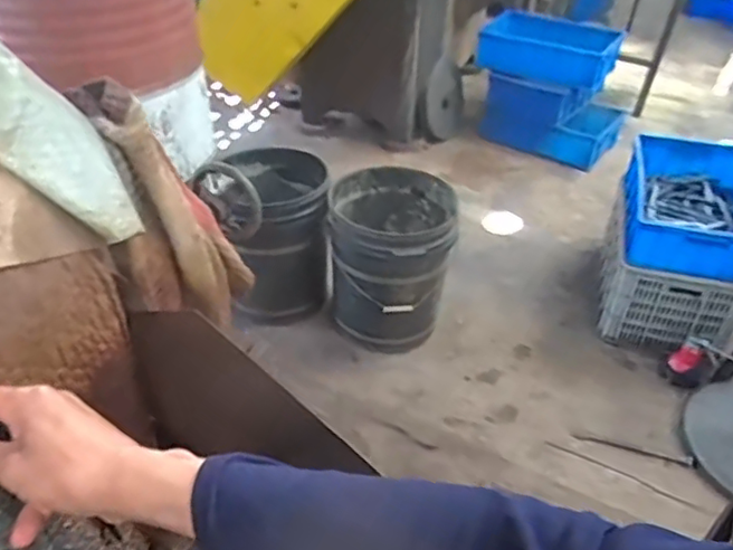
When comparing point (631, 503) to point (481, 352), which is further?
point (481, 352)

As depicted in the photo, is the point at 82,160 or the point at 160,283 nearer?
the point at 82,160

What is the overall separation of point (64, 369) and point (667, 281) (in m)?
1.69

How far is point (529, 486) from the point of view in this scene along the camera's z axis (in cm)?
163.4

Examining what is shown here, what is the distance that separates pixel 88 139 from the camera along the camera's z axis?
626 millimetres

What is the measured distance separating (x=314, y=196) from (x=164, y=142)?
0.48m

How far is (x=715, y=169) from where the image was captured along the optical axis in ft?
6.93

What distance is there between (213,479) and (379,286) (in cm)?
150.3

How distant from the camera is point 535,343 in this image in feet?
6.74

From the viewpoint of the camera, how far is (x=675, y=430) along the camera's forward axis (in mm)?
1738

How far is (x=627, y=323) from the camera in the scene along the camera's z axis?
201.6 cm

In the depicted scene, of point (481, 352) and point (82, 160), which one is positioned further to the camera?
point (481, 352)

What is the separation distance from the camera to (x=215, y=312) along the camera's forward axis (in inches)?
31.32

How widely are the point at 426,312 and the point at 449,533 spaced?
5.714ft

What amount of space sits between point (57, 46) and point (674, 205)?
71.14 inches

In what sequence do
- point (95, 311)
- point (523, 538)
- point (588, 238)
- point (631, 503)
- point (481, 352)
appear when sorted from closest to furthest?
point (523, 538)
point (95, 311)
point (631, 503)
point (481, 352)
point (588, 238)

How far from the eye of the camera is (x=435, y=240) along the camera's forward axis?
178.6 cm

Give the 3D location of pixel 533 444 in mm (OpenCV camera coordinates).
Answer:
(435, 442, 1717)

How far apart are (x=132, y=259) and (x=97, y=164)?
0.373 feet

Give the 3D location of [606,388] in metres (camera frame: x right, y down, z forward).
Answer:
(0.675, 0.321, 1.872)

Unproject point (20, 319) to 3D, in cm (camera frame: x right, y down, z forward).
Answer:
(-28.5, 3.6, 53.9)

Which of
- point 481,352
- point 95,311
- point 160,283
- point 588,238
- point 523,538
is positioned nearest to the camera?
point 523,538

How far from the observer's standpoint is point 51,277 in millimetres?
568
